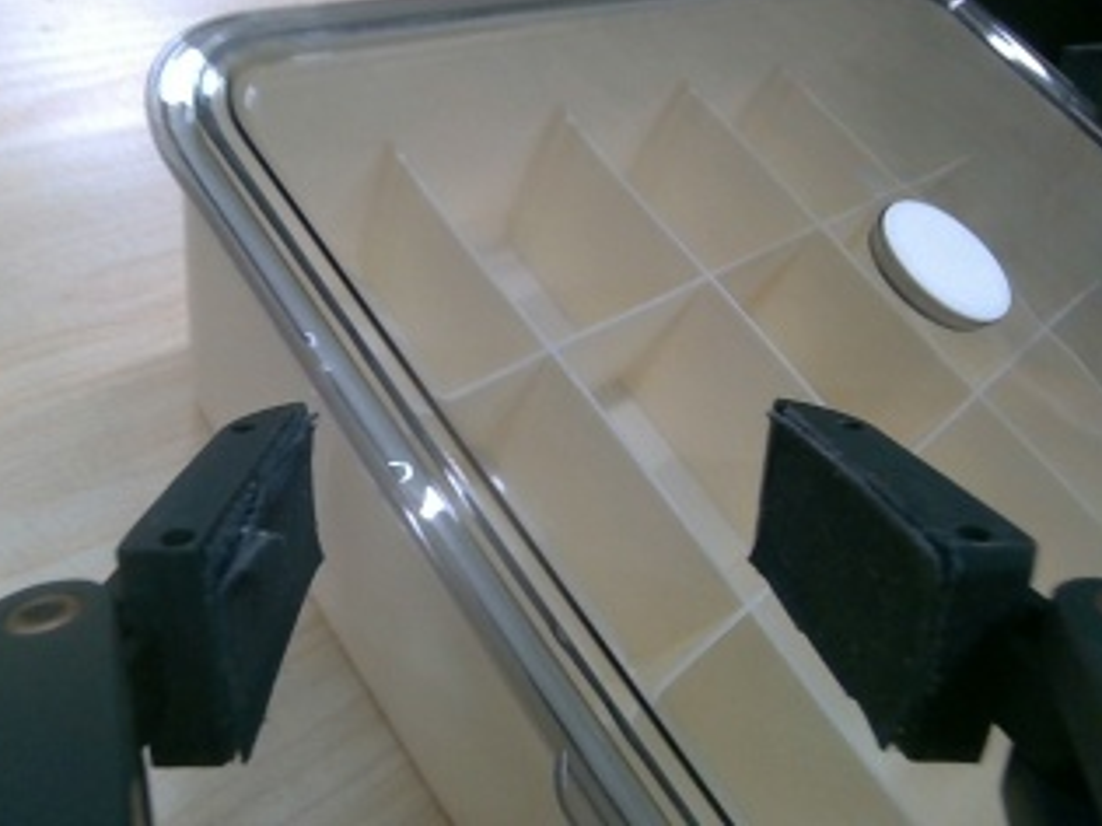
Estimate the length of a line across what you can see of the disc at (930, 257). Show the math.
Real span ≈ 3.5 cm
Edges: (882, 209), (993, 320)
Span in the image = √((993 − 882)² + (320 − 209)²) = 157 px
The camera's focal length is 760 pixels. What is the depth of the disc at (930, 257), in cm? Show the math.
Depth = focal length × real span / span in the image = 760 × 3.5 / 157 = 16.9 cm
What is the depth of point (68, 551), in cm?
15.5
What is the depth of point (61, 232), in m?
0.193
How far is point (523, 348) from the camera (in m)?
0.164
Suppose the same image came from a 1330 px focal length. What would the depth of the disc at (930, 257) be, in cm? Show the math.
Depth = focal length × real span / span in the image = 1330 × 3.5 / 157 = 29.6 cm
